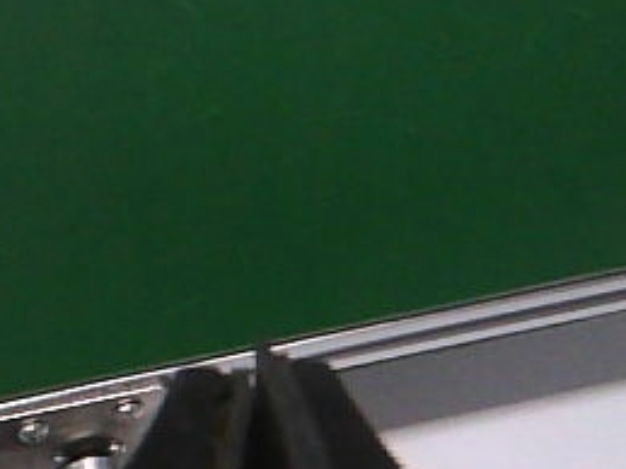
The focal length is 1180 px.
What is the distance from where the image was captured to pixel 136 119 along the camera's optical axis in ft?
1.140

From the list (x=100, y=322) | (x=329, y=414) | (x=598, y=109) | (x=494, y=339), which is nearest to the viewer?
(x=329, y=414)

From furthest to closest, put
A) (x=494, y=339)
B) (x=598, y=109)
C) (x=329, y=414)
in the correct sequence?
(x=598, y=109)
(x=494, y=339)
(x=329, y=414)

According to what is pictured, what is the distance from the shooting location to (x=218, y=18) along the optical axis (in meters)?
0.369

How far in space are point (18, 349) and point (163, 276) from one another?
0.140 feet

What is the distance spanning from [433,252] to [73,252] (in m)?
0.099

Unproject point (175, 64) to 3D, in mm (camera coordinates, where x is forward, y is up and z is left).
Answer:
(359, 52, 42)

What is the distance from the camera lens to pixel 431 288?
320 mm

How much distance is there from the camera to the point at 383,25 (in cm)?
37.0

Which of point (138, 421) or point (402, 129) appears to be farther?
point (402, 129)

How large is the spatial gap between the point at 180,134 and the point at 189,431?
0.818 feet

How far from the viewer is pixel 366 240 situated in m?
0.328

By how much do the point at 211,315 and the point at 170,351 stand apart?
0.049ft

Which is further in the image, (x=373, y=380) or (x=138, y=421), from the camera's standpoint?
(x=373, y=380)

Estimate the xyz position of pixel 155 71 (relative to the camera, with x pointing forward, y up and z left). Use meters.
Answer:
(0.358, 0.050, 0.048)

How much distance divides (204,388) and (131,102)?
249 millimetres

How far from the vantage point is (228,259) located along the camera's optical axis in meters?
0.323

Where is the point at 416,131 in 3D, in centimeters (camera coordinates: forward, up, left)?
(34.8, 3.0, -3.0)

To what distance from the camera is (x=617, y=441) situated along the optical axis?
375 mm

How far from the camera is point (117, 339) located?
1.013 ft

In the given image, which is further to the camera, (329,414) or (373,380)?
(373,380)

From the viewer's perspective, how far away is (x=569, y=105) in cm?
35.5

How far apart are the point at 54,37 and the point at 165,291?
98 mm
